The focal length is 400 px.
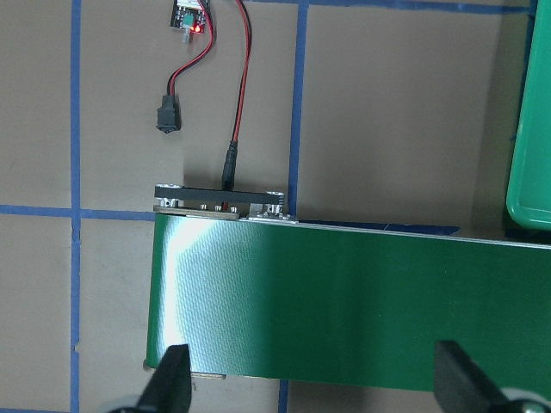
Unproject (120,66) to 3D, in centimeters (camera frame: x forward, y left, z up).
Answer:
(42.5, 16.7, 15.1)

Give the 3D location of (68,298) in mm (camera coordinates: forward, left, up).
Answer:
(448, 235, -101)

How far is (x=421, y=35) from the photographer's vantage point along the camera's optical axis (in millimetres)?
422

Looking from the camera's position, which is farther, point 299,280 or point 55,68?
point 55,68

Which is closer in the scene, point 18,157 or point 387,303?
point 387,303

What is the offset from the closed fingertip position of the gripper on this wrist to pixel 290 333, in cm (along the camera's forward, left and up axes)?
(21.3, 0.1, -6.0)

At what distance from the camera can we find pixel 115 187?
0.437m

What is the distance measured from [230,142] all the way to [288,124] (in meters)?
0.066

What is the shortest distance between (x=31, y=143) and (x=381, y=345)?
1.378 ft

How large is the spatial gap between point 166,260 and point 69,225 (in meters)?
0.149

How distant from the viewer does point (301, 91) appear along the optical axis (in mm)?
428

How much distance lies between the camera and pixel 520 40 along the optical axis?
1.386 ft

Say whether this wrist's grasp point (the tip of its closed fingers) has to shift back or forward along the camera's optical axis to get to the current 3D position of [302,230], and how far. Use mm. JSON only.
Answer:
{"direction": "forward", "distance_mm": 207}

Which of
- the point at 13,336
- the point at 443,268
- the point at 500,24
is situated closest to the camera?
the point at 443,268

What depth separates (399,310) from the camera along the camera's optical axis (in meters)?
0.371

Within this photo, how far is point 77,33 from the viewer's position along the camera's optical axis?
42.3cm

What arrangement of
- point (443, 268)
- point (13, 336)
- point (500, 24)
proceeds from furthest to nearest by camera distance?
point (13, 336), point (500, 24), point (443, 268)

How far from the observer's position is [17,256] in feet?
1.458

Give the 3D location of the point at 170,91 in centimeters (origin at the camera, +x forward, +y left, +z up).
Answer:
(42.4, 11.4, 12.4)

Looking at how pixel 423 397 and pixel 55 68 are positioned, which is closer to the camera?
pixel 55 68

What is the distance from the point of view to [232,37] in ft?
1.386

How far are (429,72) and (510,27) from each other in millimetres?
98

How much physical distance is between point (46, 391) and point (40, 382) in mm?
14

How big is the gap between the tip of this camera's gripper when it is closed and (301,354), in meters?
0.229

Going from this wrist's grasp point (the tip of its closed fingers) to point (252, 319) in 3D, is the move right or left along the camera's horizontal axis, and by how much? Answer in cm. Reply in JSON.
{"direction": "left", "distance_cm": 3.6}

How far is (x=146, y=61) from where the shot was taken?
1.394ft

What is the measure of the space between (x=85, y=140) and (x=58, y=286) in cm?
16.7
